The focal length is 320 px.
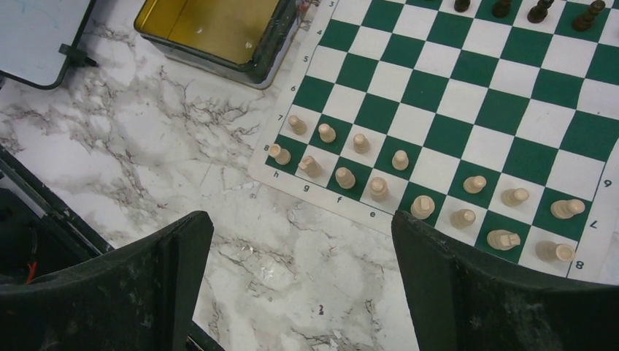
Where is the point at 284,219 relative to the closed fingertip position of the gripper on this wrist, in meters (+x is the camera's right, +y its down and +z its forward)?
(-0.023, 0.025, 0.185)

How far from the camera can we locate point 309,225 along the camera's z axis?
32.7 cm

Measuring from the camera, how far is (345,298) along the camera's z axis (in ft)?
1.00

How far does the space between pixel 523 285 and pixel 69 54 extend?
542 mm

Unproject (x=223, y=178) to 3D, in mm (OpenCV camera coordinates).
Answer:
(-100, 1, 361)

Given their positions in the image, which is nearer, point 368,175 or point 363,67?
point 368,175

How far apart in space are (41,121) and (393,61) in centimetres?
49.2

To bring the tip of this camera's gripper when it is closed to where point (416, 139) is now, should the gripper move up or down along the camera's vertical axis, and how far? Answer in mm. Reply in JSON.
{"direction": "up", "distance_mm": 57}

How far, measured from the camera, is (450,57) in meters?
0.32

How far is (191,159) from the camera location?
377 millimetres

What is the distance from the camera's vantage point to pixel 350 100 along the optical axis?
0.34 m

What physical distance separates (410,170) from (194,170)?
0.797ft

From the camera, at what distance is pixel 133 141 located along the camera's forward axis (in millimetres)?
404

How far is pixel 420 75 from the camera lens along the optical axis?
32.6 cm

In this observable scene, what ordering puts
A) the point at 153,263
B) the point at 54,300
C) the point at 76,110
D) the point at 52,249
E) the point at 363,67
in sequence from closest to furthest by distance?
the point at 54,300 < the point at 153,263 < the point at 363,67 < the point at 52,249 < the point at 76,110

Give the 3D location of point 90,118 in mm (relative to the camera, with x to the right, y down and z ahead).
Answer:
(-303, -80, 429)

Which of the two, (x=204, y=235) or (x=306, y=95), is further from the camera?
(x=306, y=95)

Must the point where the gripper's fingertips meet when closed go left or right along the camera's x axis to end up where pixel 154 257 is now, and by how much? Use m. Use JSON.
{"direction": "left", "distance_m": 0.043}

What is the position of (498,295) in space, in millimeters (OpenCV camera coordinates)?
(38, 24, 64)

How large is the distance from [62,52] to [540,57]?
1.857 feet

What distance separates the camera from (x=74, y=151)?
1.396 ft

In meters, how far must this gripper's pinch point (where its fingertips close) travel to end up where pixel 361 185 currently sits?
0.18

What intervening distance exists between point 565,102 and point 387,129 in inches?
6.37

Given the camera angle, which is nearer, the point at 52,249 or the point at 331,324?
the point at 331,324

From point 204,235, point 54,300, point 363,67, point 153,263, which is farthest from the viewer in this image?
point 363,67

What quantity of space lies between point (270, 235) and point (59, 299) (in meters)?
0.28

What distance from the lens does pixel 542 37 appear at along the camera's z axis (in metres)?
0.30
